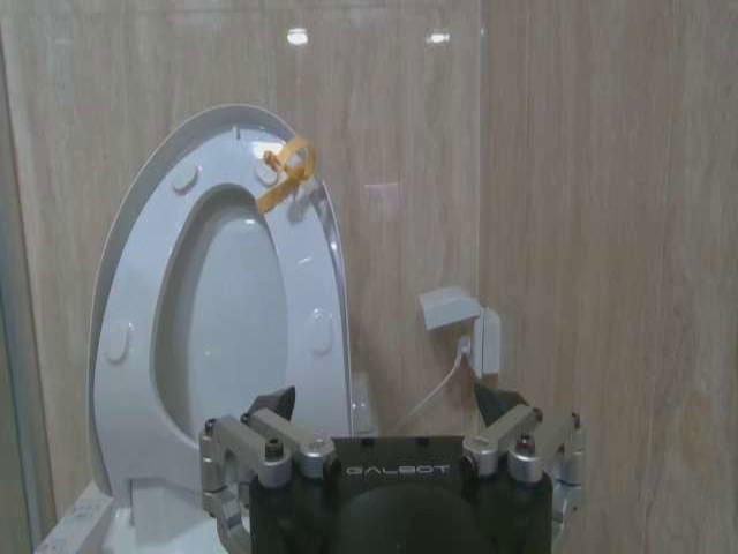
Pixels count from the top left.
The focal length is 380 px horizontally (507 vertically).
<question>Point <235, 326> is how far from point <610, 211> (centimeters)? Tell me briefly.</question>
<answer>Straight-line distance, point <610, 211> to point <235, 326>: 53.1 centimeters.</answer>
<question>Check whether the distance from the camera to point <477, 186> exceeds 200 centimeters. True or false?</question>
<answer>false</answer>
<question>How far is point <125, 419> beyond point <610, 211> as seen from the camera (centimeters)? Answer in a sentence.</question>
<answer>How much farther point <125, 419> is than point <610, 211> from the camera: 11.8 centimeters.</answer>
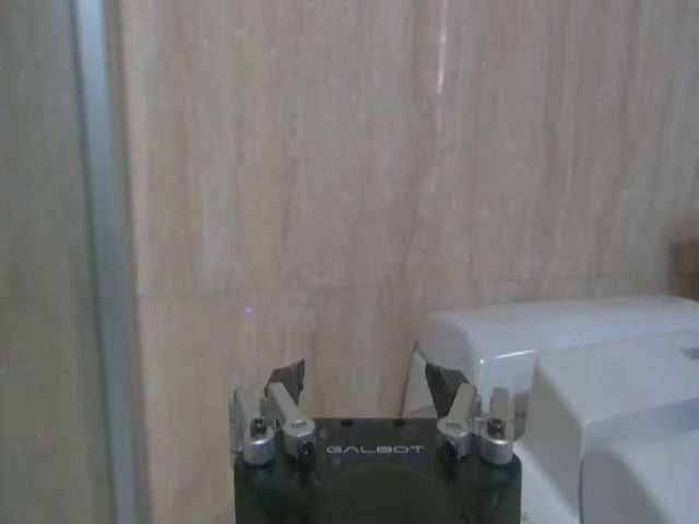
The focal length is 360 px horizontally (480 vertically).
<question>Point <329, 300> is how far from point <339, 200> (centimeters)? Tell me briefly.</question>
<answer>Straight-line distance, point <339, 200> to point <329, 300>: 10.5 centimeters.</answer>
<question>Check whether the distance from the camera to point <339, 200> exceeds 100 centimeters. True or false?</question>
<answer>false</answer>
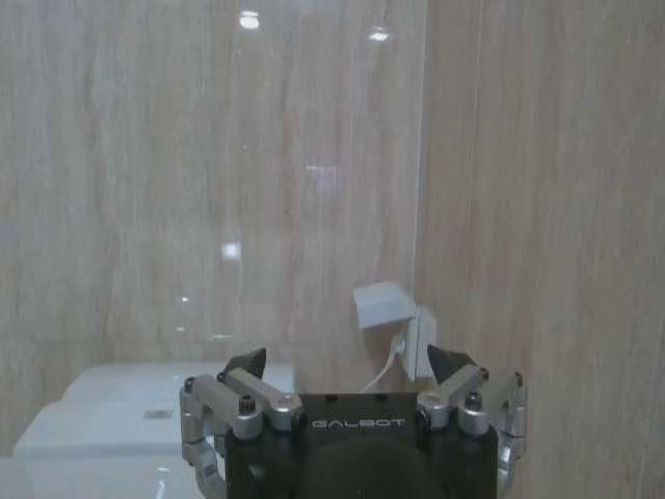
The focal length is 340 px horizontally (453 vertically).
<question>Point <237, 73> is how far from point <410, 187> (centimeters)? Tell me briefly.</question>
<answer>Straight-line distance, point <410, 187> to point <237, 73>: 42.3 centimeters.</answer>
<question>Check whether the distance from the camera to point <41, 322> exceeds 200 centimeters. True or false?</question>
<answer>false</answer>
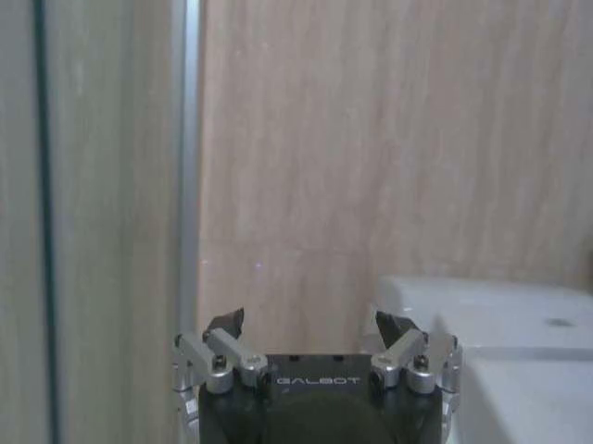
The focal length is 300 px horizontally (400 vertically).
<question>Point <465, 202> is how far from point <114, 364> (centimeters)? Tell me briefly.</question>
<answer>Straight-line distance, point <114, 364> to point <465, 202>: 71.4 centimeters.</answer>
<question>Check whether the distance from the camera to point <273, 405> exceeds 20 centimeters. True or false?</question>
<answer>false</answer>
